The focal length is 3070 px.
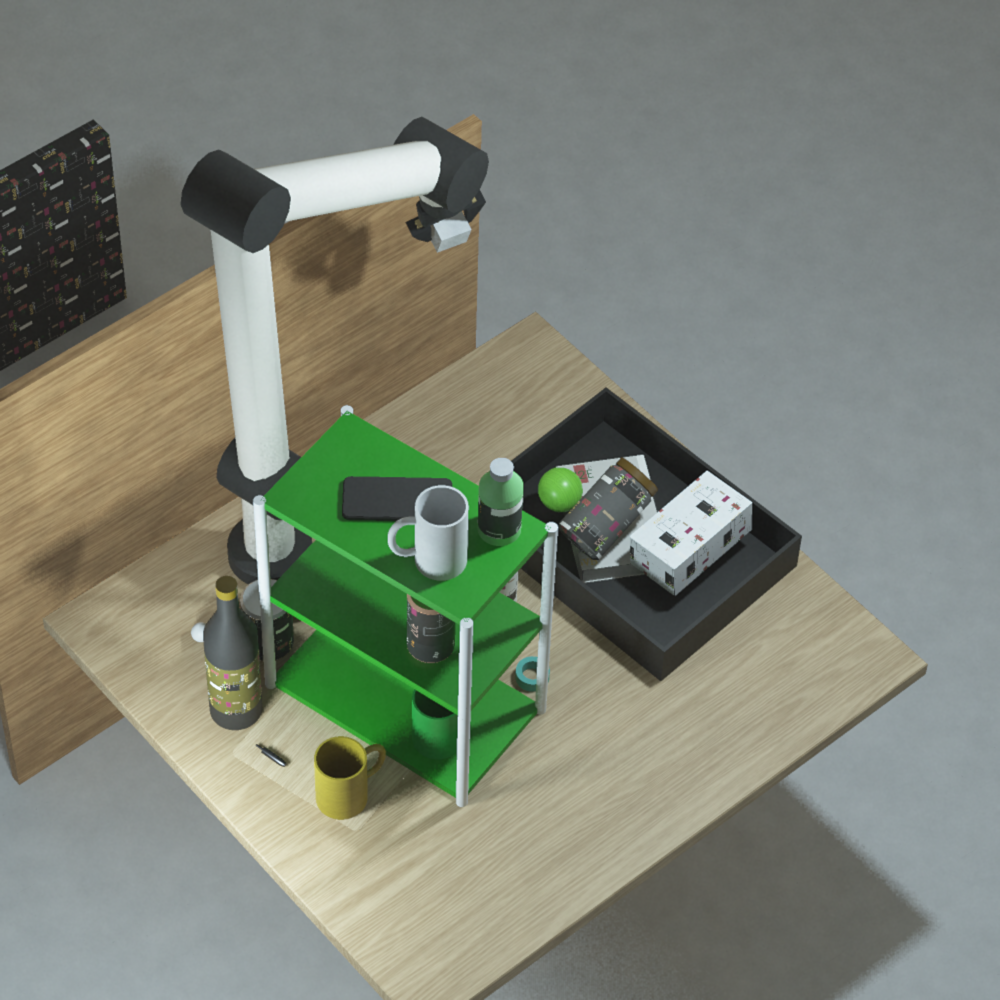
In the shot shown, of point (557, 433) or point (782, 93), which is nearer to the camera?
point (557, 433)

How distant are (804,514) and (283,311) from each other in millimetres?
1196

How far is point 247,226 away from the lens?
3902mm

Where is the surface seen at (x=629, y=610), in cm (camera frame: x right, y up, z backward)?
(19.1, -16.3, -454.1)

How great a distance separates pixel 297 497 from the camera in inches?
161.86

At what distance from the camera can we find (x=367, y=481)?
412.0cm

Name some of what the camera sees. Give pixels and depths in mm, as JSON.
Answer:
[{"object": "block", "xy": [450, 232], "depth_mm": 4502}]

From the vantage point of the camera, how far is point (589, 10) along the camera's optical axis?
20.500ft

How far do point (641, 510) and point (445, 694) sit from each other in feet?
1.68

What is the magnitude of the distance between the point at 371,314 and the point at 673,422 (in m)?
0.89

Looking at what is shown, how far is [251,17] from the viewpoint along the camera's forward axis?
6212 millimetres

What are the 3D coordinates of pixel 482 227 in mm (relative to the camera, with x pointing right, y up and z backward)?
(-33, 521, -5873)

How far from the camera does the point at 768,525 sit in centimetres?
458.4

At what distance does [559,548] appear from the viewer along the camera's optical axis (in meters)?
4.61

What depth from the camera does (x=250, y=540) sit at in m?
4.52

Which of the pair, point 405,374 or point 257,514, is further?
point 405,374

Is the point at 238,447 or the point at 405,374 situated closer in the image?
the point at 238,447

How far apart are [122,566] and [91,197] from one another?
0.90 metres
